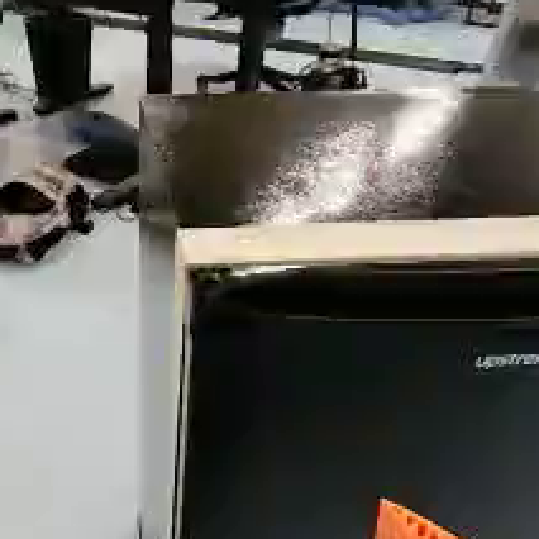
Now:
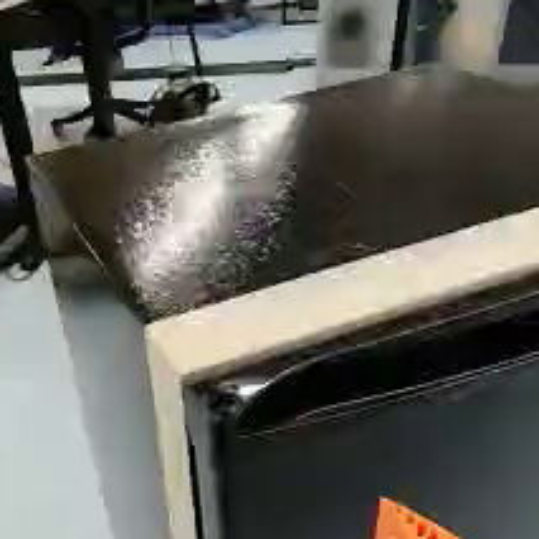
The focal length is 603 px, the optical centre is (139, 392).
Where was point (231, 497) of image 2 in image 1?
[204, 363]
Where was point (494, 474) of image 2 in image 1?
[427, 418]
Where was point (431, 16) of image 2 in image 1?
out of view
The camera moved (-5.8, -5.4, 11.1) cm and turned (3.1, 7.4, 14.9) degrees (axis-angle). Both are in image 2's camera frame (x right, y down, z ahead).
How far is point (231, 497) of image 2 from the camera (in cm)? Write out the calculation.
Same point in image 1: (204, 363)
Lens distortion: small
Corrected for the turn = (204, 363) rotated by (-3.1, -7.4, -14.9) degrees = (121, 390)
Disparity in x = 121 - 231 = -110 px
Pixels from centre = 121 - 139 = -18 px
Depth = (focal length * move right - pixels from centre * move ahead) / disparity = (603 * (-5.8) - (-18) * 11.1) / (-110) = (-3497.4 - (-199.8)) / (-110) = -3297.6 / (-110) = 30.0 cm
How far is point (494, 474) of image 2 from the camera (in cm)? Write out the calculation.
Same point in image 1: (427, 418)
Lens distortion: small
Corrected for the turn = (427, 418) rotated by (-3.1, -7.4, -14.9) degrees = (339, 387)
Disparity in x = 339 - 494 = -155 px
Pixels from centre = 339 - 139 = 200 px
Depth = (focal length * move right - pixels from centre * move ahead) / disparity = (603 * (-5.8) - 200 * 11.1) / (-155) = (-3497.4 - 2220) / (-155) = -5717.4 / (-155) = 36.9 cm
